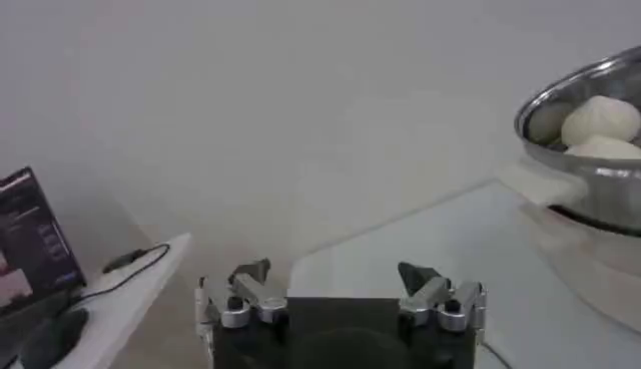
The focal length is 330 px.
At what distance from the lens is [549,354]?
1.216 ft

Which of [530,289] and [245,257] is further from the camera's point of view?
[245,257]

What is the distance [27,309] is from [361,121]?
0.79 meters

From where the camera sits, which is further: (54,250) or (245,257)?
(245,257)

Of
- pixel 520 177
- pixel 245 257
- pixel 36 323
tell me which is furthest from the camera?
pixel 245 257

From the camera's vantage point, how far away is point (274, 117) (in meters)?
0.69

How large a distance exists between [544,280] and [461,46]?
0.42 meters

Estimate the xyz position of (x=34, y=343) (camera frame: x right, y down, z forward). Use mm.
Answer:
(-386, 215, 448)

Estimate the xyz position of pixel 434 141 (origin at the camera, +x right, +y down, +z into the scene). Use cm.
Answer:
(24.1, -8.9, 68.4)

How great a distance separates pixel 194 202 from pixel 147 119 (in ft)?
0.68

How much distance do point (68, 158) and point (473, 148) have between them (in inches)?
35.38

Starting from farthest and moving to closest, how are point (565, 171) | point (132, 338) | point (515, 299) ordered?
point (132, 338)
point (515, 299)
point (565, 171)

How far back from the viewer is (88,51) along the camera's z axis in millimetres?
659

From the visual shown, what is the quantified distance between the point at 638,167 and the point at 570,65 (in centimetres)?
48.4

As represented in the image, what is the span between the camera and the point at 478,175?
707 mm

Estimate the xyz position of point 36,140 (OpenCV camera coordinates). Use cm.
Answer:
(-63.7, -9.9, 74.2)

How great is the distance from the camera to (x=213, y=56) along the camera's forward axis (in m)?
0.65

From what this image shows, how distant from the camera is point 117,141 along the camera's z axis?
72.9cm

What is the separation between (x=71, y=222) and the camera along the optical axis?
81.6 centimetres

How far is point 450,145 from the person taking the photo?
0.69 meters

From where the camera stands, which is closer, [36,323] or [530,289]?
[530,289]

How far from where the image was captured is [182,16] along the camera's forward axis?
62.1cm

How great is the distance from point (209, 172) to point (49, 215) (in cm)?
31.4
